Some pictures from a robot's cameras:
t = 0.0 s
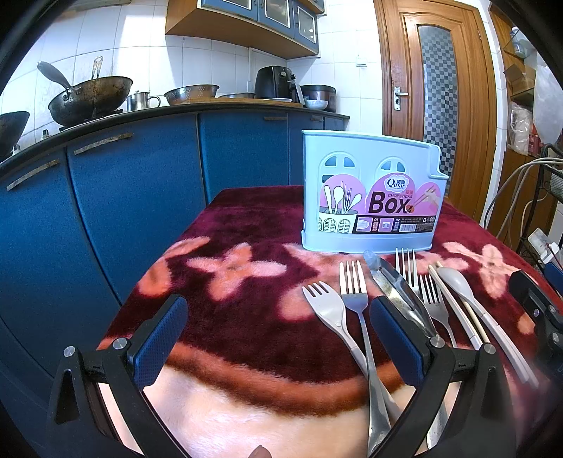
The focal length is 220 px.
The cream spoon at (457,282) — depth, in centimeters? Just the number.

16.1

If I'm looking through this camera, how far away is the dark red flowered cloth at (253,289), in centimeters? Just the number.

19.1

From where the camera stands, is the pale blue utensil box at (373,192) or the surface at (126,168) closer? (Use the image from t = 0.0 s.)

pale blue utensil box at (373,192)

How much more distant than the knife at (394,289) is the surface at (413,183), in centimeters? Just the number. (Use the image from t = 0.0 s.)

3.7

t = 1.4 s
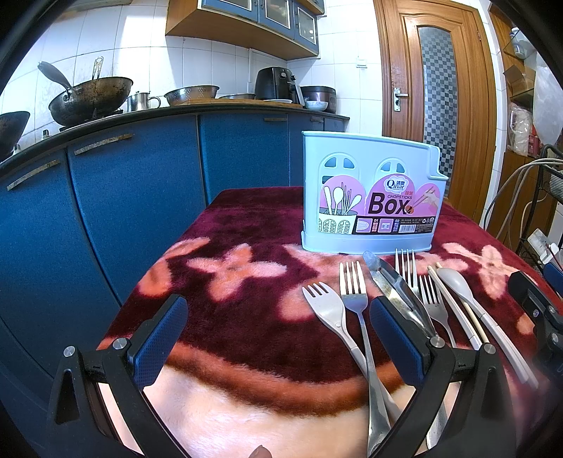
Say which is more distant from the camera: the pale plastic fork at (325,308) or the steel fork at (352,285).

steel fork

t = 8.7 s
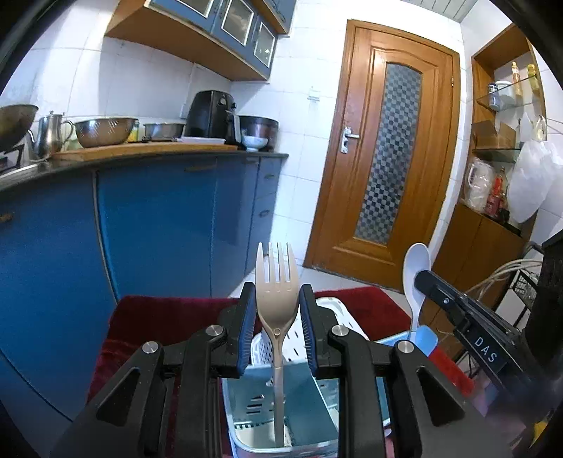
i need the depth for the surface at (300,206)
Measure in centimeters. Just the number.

152.6

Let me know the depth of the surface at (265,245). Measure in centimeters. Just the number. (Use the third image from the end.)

26.9

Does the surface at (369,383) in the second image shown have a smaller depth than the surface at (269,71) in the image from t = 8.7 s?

Yes

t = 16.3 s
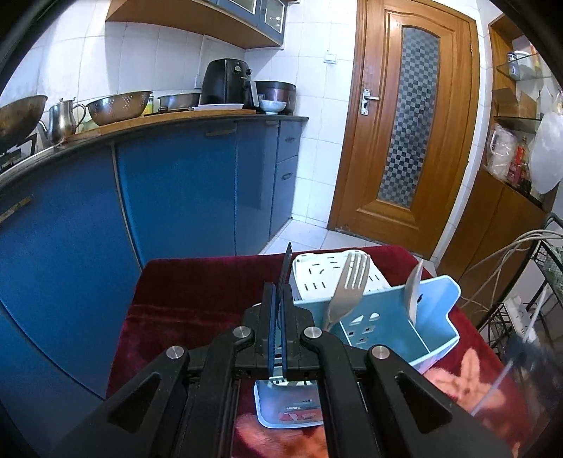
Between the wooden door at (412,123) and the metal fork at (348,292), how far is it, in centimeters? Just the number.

142.2

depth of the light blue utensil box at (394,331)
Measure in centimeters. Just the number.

16.8

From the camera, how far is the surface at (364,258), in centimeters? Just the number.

13.4

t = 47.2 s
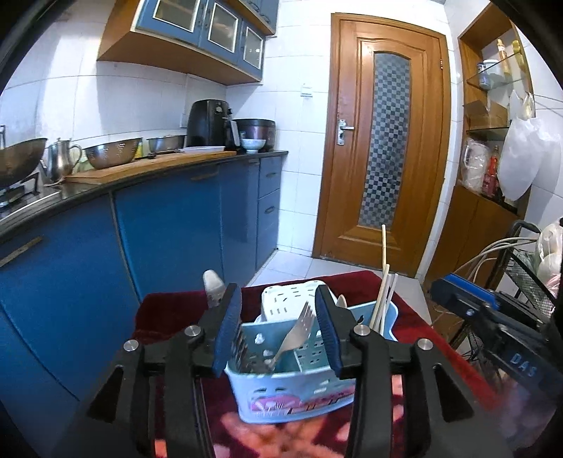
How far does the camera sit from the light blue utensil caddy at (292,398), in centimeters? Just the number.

16.8

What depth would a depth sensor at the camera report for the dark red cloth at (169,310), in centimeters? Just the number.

37.0

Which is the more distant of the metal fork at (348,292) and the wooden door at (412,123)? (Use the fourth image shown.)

wooden door

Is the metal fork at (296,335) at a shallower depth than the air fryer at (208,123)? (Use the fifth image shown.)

Yes

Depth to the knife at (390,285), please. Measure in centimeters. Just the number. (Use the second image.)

17.9

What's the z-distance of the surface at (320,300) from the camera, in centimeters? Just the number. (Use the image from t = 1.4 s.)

17.2

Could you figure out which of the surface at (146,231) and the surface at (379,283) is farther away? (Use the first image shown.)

surface at (146,231)

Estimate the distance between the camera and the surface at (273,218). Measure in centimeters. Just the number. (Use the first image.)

34.6

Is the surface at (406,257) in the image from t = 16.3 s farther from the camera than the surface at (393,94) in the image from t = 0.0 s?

No

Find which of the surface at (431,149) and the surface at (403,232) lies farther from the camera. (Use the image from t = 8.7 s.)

surface at (403,232)

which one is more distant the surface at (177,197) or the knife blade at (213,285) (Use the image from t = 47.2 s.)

surface at (177,197)

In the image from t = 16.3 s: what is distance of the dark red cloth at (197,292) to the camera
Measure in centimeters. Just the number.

30.7

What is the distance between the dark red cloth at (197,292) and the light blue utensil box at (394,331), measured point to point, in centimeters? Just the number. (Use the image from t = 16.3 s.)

27.3

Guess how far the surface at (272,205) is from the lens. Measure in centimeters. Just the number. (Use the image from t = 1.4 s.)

40.6

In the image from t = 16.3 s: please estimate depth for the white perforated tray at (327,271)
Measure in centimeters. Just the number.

25.0

